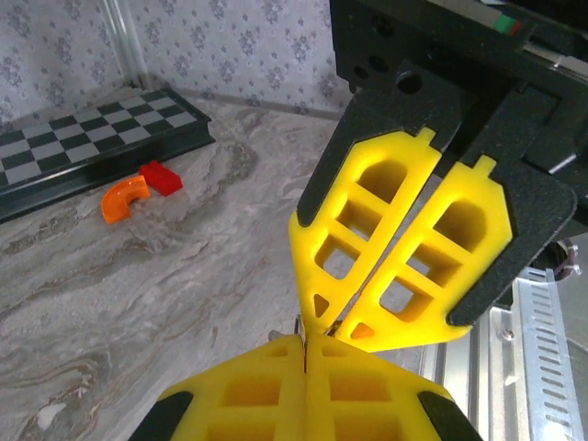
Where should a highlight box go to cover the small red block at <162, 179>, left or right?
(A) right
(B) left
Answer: (B) left
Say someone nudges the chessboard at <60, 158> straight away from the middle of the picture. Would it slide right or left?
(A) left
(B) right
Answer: (A) left
